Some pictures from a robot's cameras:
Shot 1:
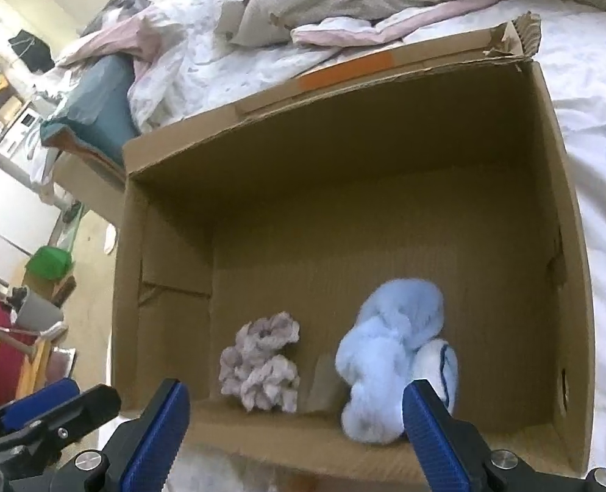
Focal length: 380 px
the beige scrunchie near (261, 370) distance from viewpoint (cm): 24
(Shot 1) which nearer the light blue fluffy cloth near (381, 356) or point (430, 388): point (430, 388)
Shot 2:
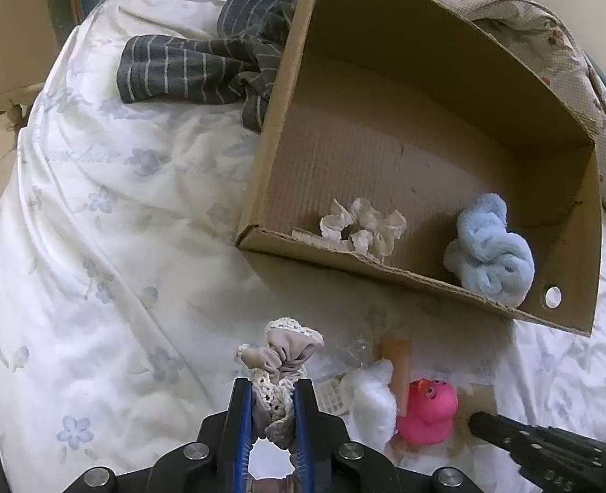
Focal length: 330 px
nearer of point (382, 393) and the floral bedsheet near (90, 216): point (382, 393)
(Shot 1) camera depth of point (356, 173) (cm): 27
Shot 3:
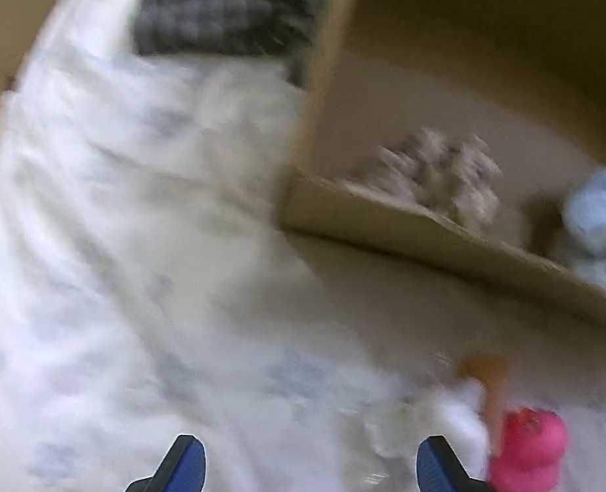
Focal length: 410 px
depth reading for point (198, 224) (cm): 19
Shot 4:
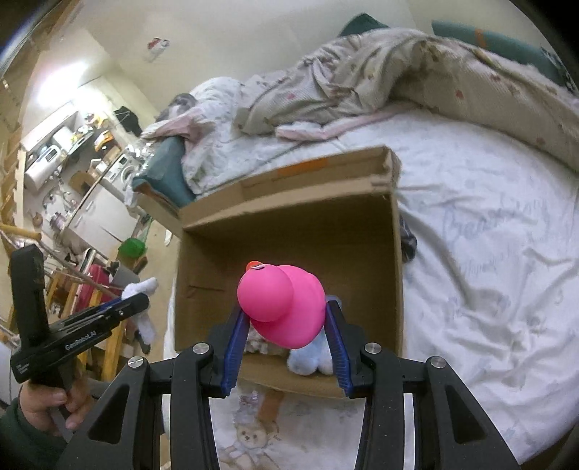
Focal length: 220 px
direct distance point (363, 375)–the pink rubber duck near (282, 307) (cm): 5
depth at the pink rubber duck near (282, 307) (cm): 10
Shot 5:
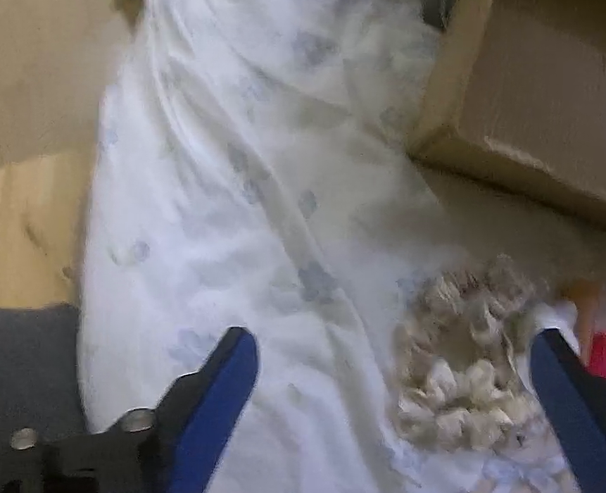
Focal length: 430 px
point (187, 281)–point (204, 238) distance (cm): 2
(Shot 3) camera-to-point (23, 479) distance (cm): 12
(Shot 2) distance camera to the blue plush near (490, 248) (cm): 20
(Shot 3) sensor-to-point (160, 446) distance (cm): 14
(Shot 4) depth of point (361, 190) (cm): 19
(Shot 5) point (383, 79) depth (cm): 24
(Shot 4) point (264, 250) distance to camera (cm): 34
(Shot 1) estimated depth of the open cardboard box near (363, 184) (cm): 28
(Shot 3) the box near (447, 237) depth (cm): 12
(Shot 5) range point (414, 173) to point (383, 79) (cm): 6
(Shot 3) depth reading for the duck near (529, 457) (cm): 14
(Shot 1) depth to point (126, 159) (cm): 27
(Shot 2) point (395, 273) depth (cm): 13
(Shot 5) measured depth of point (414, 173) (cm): 22
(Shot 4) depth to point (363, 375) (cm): 7
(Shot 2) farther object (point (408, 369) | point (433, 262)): point (433, 262)
